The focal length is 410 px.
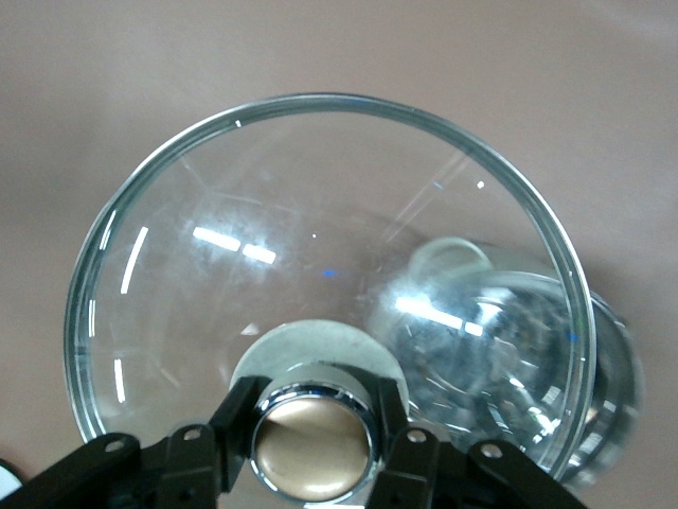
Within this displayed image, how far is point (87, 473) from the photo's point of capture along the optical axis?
0.314 feet

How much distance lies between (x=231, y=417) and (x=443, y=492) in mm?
66

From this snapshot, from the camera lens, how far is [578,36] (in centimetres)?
42.8

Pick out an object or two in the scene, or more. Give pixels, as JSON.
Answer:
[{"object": "pot", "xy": [620, 371]}, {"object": "lid", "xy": [317, 233]}]

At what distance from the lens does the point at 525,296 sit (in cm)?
30.7

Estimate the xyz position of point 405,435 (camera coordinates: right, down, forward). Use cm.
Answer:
(1.8, 5.0, 11.6)

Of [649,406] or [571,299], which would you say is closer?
[571,299]

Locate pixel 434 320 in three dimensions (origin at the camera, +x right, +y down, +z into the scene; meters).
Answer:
(0.065, 0.044, 0.290)

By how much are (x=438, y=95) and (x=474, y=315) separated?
0.892 feet

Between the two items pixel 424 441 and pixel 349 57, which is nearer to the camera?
pixel 424 441

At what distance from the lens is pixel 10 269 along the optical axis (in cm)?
52.8

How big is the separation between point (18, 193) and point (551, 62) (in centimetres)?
64.4

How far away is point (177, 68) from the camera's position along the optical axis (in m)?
0.463

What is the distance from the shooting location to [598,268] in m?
0.470

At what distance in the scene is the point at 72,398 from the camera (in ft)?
0.609

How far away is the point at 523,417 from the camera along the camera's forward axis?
27.2 centimetres

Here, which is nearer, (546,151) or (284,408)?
(284,408)

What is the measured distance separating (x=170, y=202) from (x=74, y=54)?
395mm
